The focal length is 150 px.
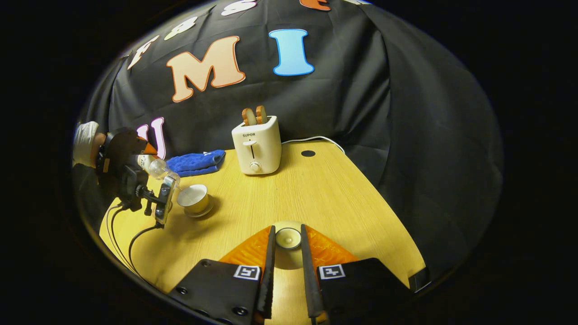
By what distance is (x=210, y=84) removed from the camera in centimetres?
47.1

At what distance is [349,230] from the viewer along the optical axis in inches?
8.79

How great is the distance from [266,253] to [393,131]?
26.82 inches

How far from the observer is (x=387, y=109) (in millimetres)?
486

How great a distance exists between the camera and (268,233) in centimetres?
12.7

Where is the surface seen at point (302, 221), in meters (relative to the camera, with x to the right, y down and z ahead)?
(0.025, 0.121, 0.264)

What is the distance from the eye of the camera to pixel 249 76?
477 millimetres

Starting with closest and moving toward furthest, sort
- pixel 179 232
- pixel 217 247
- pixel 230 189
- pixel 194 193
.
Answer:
pixel 217 247
pixel 179 232
pixel 194 193
pixel 230 189

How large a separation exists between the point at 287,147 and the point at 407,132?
1.752 ft

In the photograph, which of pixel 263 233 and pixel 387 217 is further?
pixel 387 217

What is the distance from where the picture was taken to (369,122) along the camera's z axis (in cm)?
54.8

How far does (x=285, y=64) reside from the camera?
1.462ft

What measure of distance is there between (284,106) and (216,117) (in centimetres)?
32.0

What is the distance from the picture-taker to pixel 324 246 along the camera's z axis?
99 millimetres

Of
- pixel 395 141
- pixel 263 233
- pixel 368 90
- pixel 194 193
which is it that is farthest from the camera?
pixel 395 141

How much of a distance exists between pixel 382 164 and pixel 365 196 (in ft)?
1.373

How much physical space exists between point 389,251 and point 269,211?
257 millimetres

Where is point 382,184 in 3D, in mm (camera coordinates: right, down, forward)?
(479, 104, 637)

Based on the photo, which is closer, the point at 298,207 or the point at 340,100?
the point at 298,207

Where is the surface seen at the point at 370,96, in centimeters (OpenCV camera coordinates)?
(34.0, -33.7, 47.8)

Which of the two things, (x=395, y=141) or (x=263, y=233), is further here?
(x=395, y=141)

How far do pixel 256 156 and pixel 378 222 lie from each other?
1.158 ft

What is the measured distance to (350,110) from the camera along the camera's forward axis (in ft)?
1.725
